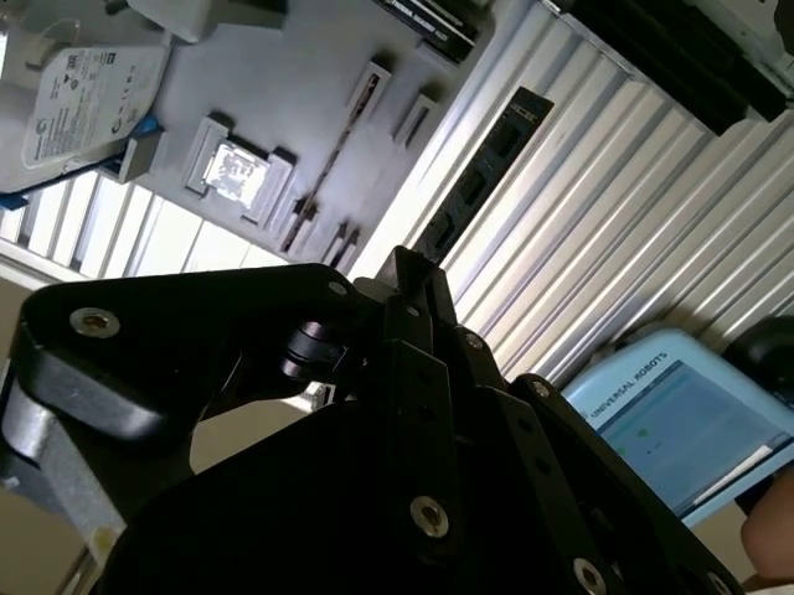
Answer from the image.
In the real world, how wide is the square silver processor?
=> 3.8 centimeters
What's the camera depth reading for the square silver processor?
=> 33.5 centimeters
